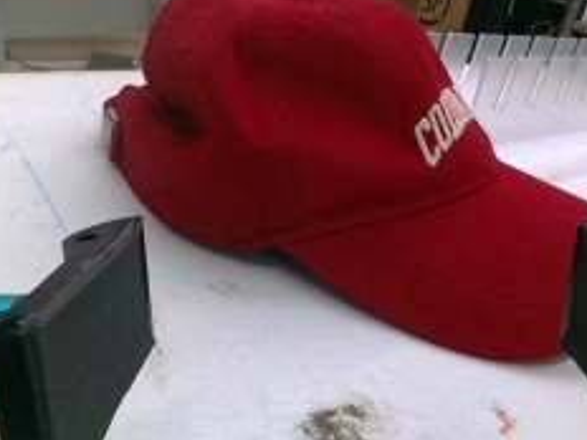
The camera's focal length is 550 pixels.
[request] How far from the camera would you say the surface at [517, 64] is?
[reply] I'd say 36.9 centimeters.
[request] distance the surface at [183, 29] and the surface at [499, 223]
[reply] approx 15.6 centimeters
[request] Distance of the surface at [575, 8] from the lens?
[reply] It's 320.6 centimeters away.
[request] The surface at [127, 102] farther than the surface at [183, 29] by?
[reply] Roughly 3.5 centimeters.
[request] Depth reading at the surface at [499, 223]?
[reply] About 22.9 centimeters from the camera.
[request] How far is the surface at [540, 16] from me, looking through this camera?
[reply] Close to 328.2 centimeters.
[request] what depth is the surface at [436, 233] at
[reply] Maybe 22.4 centimeters.
